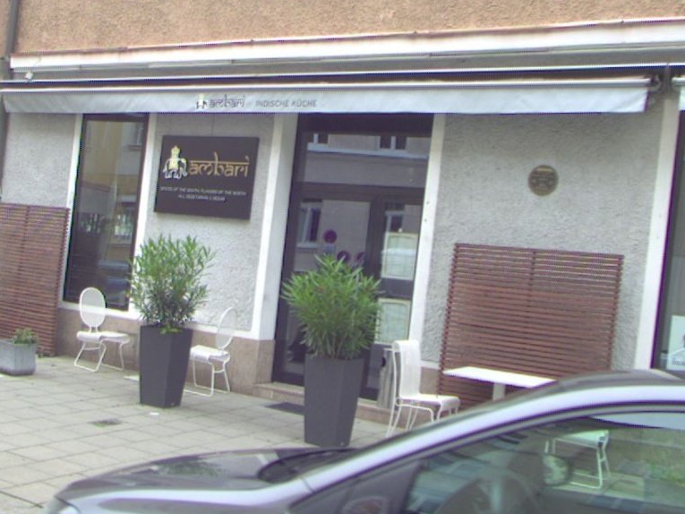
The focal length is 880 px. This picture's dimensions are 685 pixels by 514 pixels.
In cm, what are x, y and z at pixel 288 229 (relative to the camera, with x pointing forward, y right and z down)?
(1021, -64, -30)

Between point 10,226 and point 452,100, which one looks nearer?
point 452,100

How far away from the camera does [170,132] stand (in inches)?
420

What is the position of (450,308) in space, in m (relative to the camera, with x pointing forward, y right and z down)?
(8.91, 1.04, 0.49)

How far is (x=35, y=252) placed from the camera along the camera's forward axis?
36.4 feet

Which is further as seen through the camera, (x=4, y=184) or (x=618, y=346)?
(x=4, y=184)

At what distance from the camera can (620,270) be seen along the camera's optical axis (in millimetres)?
8194

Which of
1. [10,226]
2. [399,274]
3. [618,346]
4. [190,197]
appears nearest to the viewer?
[618,346]

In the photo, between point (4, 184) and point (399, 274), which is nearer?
point (399, 274)

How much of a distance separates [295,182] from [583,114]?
328 cm

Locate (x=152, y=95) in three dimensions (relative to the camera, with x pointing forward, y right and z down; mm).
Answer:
(10440, -2283, -1861)

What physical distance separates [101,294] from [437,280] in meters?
4.24

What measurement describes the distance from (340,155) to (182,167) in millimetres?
2941

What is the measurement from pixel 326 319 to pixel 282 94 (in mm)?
2946

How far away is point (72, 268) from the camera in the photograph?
11176 millimetres

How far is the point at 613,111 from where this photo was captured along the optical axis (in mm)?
8097

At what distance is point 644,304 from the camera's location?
823 cm

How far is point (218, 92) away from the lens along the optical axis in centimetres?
1002

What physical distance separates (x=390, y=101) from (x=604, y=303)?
276 centimetres

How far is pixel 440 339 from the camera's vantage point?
9.00 meters

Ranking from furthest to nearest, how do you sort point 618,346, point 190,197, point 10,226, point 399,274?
point 10,226 → point 190,197 → point 399,274 → point 618,346

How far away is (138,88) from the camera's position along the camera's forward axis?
10476 mm

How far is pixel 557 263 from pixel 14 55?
7704 mm
